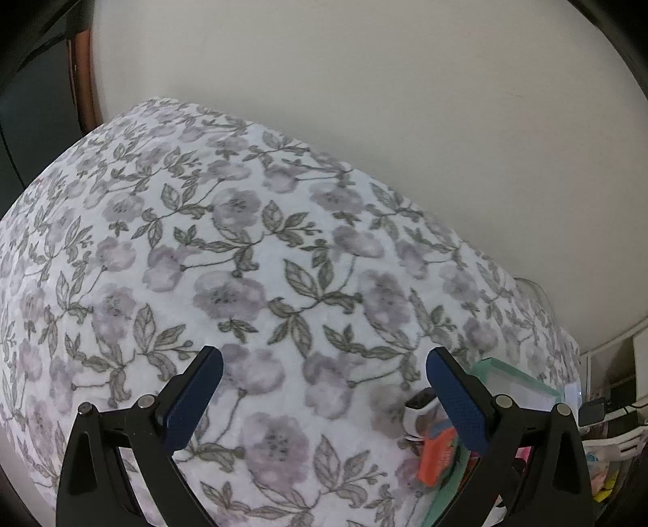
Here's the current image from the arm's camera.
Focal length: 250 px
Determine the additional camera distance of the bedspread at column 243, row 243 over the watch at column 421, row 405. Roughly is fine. 7 cm farther.
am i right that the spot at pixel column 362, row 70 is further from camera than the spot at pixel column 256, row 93 No.
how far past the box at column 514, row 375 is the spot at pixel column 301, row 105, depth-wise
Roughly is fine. 11 cm.
